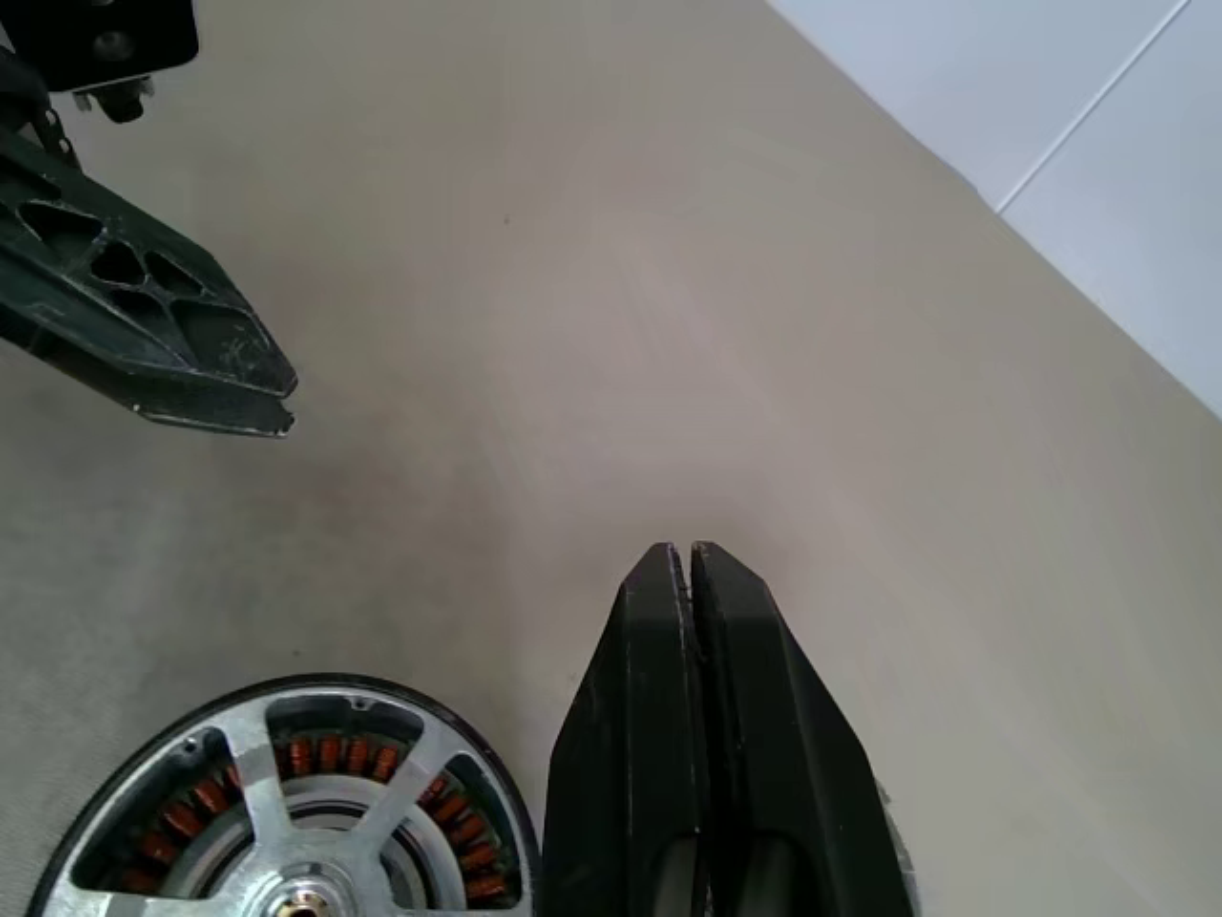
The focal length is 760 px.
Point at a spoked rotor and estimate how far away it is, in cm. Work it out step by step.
Position in the image: (289, 814)
Endpoints: (94, 795), (520, 795)
Size in the image = 520 - 94 = 426 px
Physical size ≈ 7.7 cm
Depth = focal length * physical size / size in the image = 760 * 7.7 / 426 = 13.7 cm
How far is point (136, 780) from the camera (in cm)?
13.8
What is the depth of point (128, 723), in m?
0.162
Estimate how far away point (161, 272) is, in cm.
11.7
